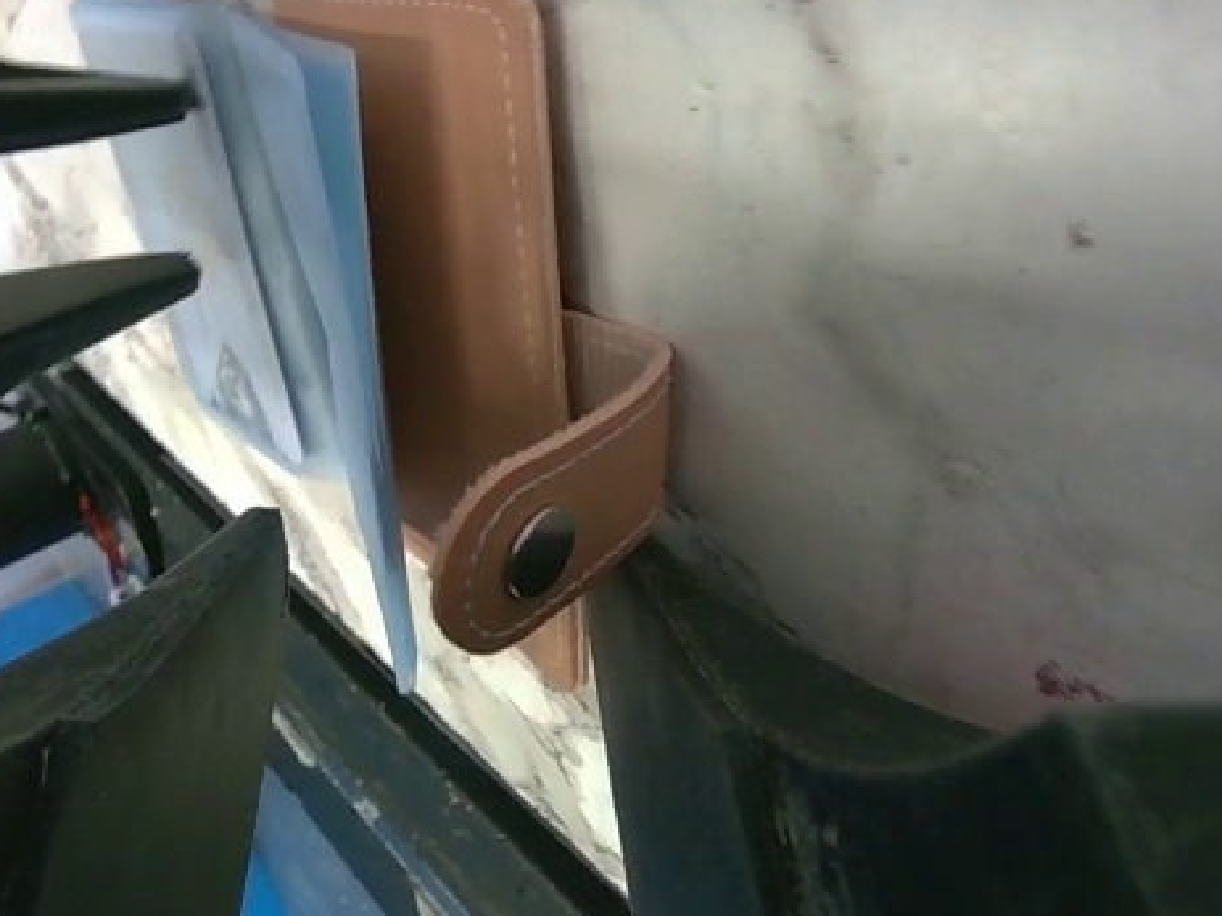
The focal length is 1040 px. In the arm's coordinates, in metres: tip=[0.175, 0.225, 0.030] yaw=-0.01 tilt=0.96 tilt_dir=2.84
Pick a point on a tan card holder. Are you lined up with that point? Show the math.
Tan card holder: at (526, 405)
Where the gripper would land, going straight down: (502, 493)
Gap right in the picture: about 0.004 m
Gap up in the picture: about 0.019 m
Picture right, in the arm's axes = (cos(yaw), sin(yaw)) = (cos(-0.01), sin(-0.01)) = (1.000, -0.010)
Picture up, in the arm's axes = (-sin(yaw), cos(yaw)) = (0.010, 1.000)
Move = gap right * picture right + gap up * picture up = 0.004 * (1.000, -0.010) + 0.019 * (0.010, 1.000) = (0.004, 0.019) m
Goal = tip + move = (0.175, 0.225) + (0.004, 0.019) = (0.179, 0.244) m
Length of the move = sqrt(0.004^2 + 0.019^2) = 0.019 m
Lined up (within 0.02 m)? 0.019 < 0.02, so yes
